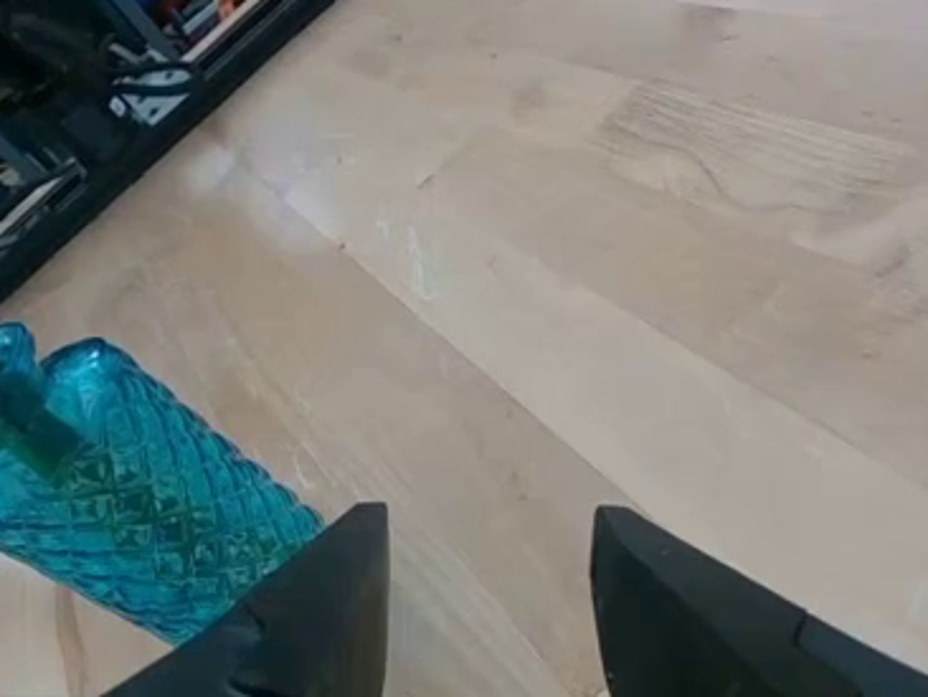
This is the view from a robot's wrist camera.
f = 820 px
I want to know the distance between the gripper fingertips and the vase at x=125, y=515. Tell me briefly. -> 119 mm away.
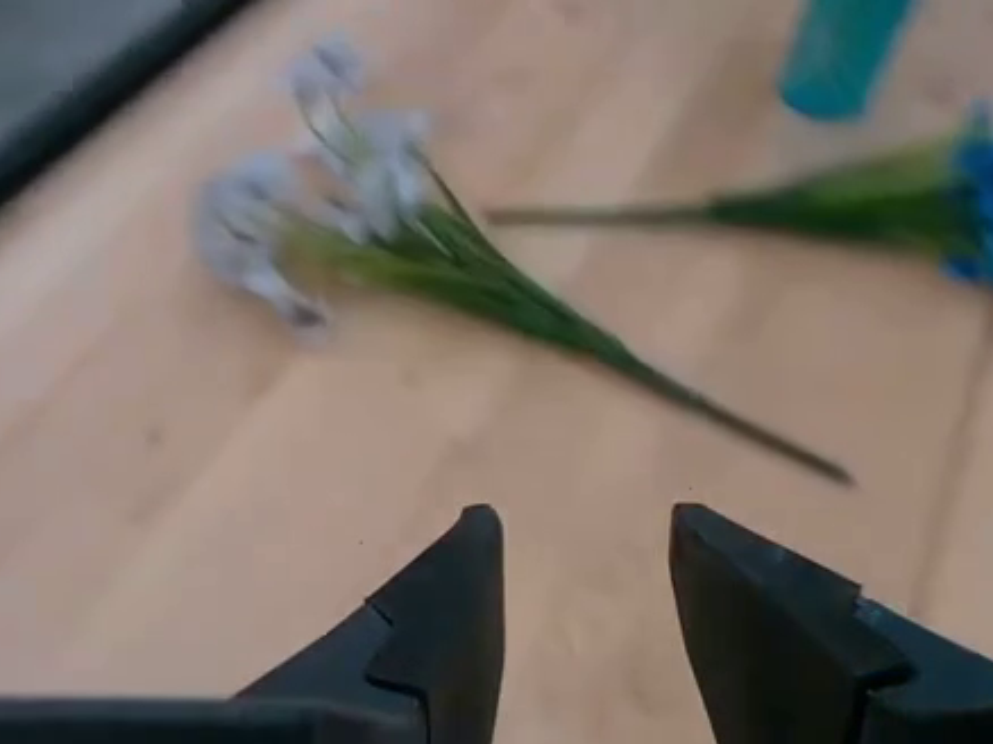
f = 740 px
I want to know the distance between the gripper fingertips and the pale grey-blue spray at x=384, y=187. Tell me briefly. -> 348 mm away.
